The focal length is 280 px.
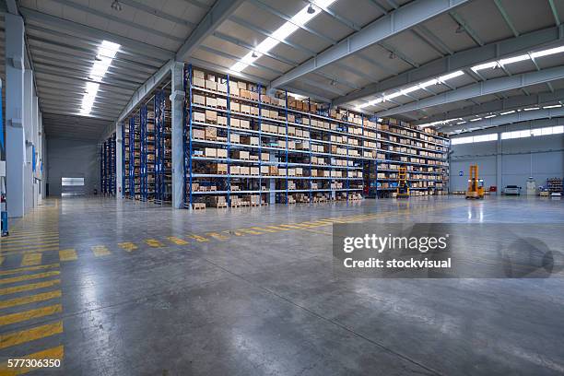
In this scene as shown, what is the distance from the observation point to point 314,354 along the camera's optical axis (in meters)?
1.90

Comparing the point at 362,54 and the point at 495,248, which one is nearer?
the point at 495,248

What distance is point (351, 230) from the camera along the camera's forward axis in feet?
23.2

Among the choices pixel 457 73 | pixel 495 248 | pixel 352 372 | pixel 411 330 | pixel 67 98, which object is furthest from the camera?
pixel 67 98

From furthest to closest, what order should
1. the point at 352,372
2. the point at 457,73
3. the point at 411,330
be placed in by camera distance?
the point at 457,73
the point at 411,330
the point at 352,372

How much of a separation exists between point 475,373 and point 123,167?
27.6m

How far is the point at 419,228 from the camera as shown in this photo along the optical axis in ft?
24.5

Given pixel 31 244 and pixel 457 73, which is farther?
pixel 457 73

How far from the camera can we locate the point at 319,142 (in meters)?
19.9

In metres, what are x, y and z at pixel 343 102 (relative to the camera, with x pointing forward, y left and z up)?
(20.42, -4.49, 6.25)

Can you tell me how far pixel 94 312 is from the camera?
2.54m

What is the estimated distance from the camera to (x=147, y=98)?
61.1ft

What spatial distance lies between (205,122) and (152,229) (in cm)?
826

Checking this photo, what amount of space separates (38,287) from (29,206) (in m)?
11.9

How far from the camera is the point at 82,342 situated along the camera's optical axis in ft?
6.75

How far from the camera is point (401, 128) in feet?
91.8

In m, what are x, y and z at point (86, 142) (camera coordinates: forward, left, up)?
(36.38, 25.55, 5.95)

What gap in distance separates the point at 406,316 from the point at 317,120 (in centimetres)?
1915

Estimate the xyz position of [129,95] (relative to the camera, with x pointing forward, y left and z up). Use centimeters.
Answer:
(1975, 1081, 656)

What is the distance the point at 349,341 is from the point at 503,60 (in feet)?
61.7

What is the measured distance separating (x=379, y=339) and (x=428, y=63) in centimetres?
1680

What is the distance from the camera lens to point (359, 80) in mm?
17500

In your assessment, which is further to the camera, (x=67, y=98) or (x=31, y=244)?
(x=67, y=98)
